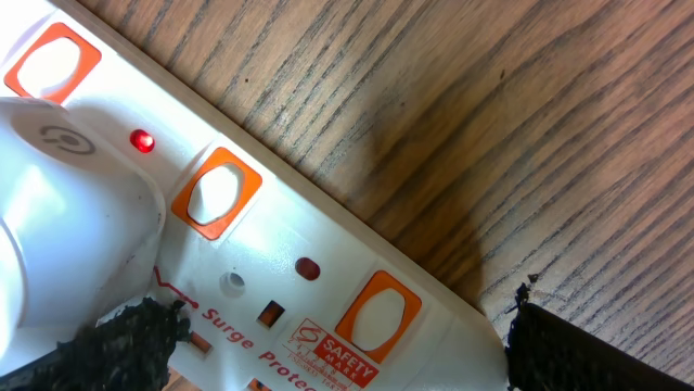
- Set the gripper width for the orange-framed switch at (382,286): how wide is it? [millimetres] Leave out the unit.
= 16
